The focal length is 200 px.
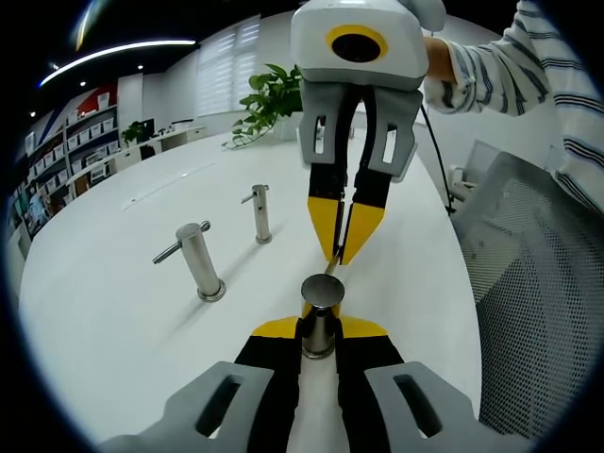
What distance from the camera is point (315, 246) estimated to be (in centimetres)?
21.5

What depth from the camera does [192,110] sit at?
9.523ft

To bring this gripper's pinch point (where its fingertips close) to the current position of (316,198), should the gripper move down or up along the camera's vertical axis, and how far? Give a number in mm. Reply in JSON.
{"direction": "up", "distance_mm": 79}

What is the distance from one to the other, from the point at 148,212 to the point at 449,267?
457 mm

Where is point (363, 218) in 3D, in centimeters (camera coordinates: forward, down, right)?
(12.3, -0.8, 3.0)

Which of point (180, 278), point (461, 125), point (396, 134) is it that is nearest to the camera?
point (396, 134)

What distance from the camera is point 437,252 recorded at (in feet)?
0.706

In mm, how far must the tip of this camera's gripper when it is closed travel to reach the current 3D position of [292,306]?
42

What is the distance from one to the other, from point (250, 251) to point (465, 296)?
0.764 feet

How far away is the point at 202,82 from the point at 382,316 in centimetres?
431.0

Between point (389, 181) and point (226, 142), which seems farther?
point (226, 142)

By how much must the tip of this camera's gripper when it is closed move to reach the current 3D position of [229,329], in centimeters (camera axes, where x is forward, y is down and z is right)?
(1.1, 1.5, -6.8)

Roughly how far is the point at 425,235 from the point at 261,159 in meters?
0.449

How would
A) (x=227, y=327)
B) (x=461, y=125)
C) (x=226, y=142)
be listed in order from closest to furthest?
(x=227, y=327) → (x=226, y=142) → (x=461, y=125)

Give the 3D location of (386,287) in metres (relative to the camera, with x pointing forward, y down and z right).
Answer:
(0.171, 0.052, 0.065)

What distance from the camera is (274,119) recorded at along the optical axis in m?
0.675

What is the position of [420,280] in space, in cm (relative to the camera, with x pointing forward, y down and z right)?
(17.7, 5.0, 10.5)

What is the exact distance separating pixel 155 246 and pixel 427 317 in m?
0.307

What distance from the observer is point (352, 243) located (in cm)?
13.1

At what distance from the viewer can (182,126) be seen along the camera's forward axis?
261.4 centimetres

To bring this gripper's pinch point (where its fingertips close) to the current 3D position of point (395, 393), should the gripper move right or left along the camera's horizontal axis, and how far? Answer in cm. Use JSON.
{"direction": "right", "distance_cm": 2.2}

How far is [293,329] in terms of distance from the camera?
0.090 m

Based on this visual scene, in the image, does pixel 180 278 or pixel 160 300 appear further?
pixel 180 278

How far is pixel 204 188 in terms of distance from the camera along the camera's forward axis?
0.339m

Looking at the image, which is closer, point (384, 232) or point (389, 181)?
point (389, 181)

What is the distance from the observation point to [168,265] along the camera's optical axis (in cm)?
17.0

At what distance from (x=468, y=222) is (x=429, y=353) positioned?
0.236 meters
